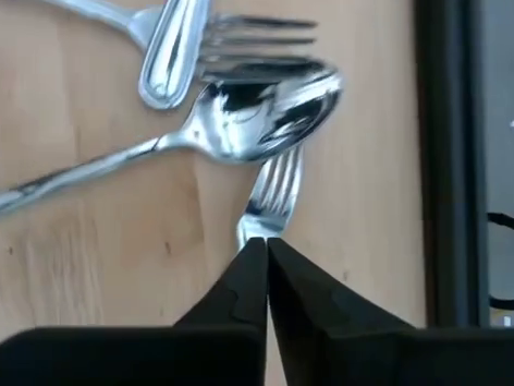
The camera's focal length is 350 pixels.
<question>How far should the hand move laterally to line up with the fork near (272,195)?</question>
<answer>0.9cm to the right.</answer>
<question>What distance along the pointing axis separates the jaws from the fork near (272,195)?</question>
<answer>4.9cm.</answer>
